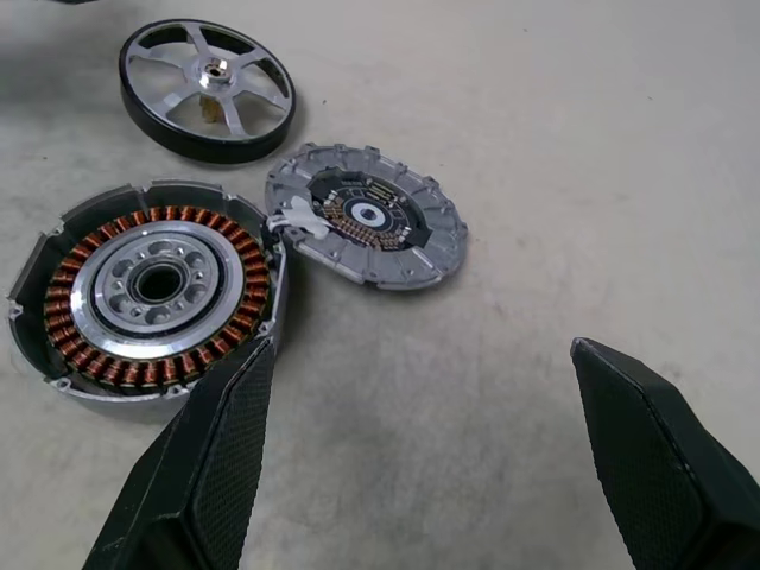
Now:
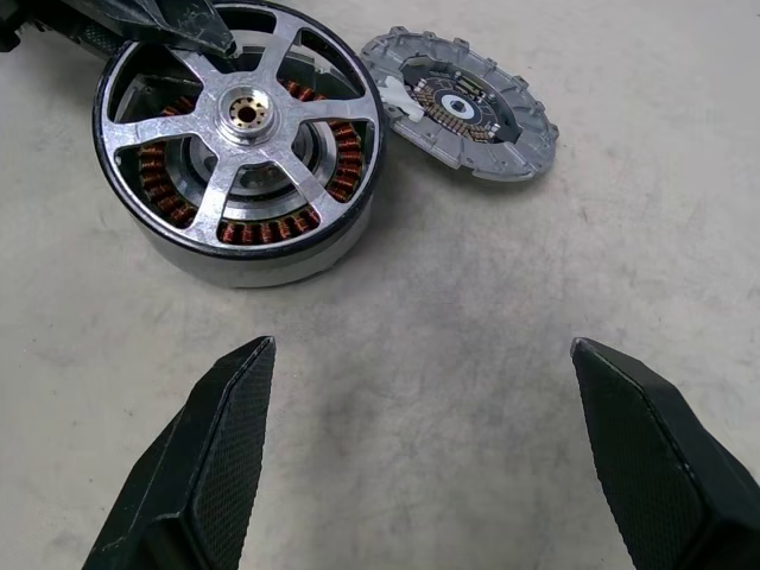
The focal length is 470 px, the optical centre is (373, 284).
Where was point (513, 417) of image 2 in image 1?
[432, 532]
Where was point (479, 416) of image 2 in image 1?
[397, 534]
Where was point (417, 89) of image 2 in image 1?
[327, 202]
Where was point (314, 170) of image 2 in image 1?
[220, 298]
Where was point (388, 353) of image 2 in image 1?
[304, 475]
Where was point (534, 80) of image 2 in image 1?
[446, 177]
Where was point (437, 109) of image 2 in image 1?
[346, 221]
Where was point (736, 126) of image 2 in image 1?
[639, 205]
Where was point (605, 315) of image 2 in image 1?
[522, 410]
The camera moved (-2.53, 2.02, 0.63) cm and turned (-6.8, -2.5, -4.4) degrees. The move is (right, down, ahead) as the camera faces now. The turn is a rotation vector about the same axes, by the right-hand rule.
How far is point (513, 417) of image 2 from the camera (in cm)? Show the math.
Same point in image 1: (432, 532)
Lens distortion: small
Corrected for the turn = (432, 532) rotated by (6.8, 2.5, 4.4) degrees = (433, 470)
Shift in x = 433 - 513 = -80 px
Pixels from centre = 433 - 373 = 60 px
Depth = (focal length * move right - pixels from centre * move ahead) / shift = (470 * (-2.53) - 60 * 0.63) / (-80) = (-1189.1 - 37.8) / (-80) = -1226.9 / (-80) = 15.3 cm
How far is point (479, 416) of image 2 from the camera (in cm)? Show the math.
Same point in image 1: (397, 534)
Lens distortion: small
Corrected for the turn = (397, 534) rotated by (6.8, 2.5, 4.4) degrees = (400, 469)
Shift in x = 400 - 479 = -79 px
Pixels from centre = 400 - 373 = 27 px
Depth = (focal length * move right - pixels from centre * move ahead) / shift = (470 * (-2.53) - 27 * 0.63) / (-79) = (-1189.1 - 17.01) / (-79) = -1206.11 / (-79) = 15.3 cm
